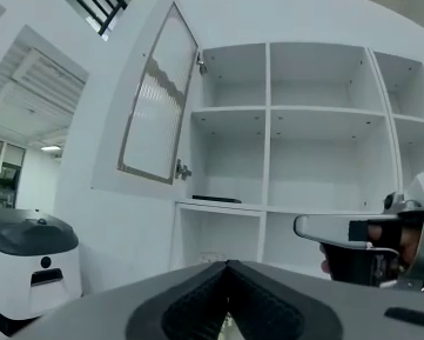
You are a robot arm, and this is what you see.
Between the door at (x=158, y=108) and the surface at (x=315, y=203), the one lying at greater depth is the surface at (x=315, y=203).
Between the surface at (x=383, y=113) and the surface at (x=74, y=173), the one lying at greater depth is the surface at (x=74, y=173).
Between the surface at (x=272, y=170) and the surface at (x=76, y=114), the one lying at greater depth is the surface at (x=76, y=114).
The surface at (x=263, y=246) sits 17.9 inches from the camera.
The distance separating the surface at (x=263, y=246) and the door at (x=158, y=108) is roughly 18.5 inches.
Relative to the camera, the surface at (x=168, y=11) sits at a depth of 16.9 inches.
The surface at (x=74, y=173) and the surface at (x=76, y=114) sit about 22.5 inches from each other.
